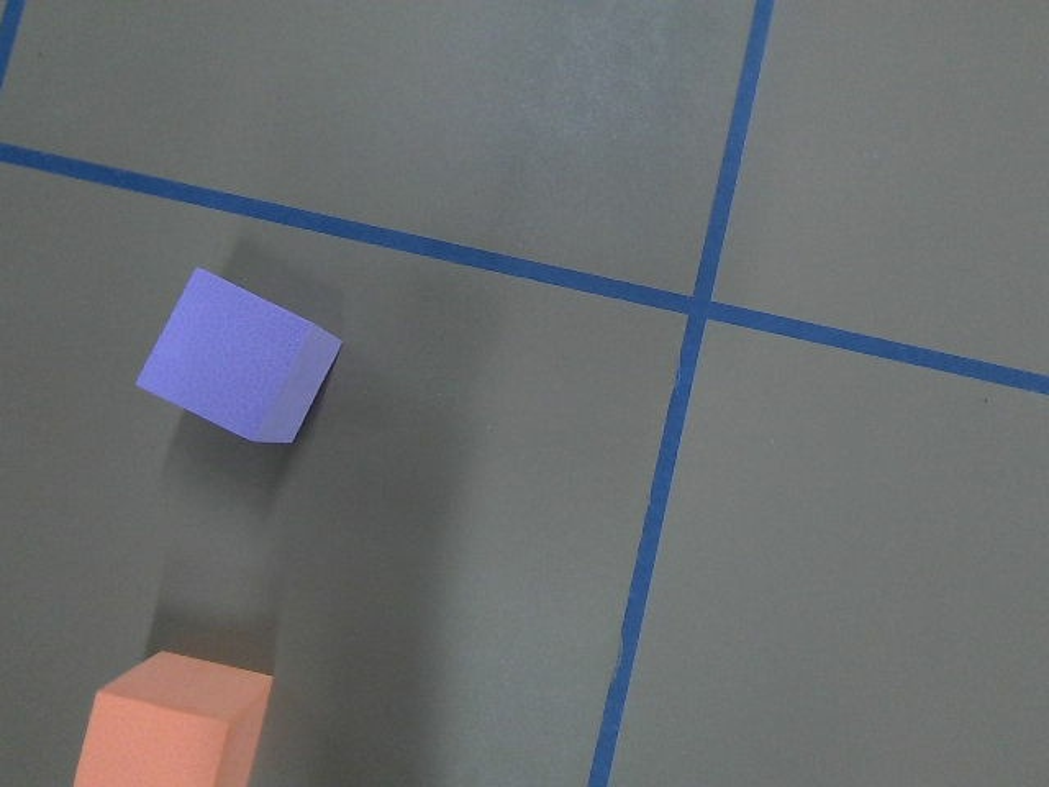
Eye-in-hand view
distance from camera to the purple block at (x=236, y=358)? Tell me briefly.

Close to 34.5 centimeters.

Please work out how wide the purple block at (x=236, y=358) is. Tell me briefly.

7.8 centimeters

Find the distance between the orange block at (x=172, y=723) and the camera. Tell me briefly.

Close to 33.4 centimeters.

